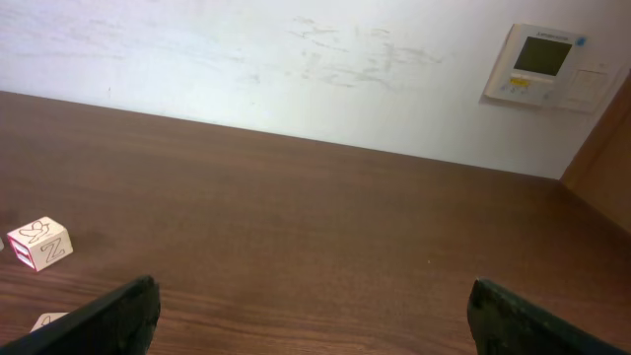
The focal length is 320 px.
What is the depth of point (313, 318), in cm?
28.6
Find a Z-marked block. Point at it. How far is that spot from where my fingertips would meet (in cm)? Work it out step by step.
Where the fingertips would meet: at (312, 294), depth ≈ 9.5 cm
Z-marked block: at (40, 243), depth ≈ 26.9 cm
Ahead = object depth − fingertip depth = 26.9 − 9.5 = 17.4 cm
Right of the fingertips ≈ -23.0 cm
Down from the fingertips ≈ 2.2 cm
Distance = √(ahead² + right² + down²) = √(17.4² + (-23.0)² + 2.2²) = 28.9 cm
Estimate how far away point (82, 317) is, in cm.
6.7
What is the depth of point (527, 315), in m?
0.070
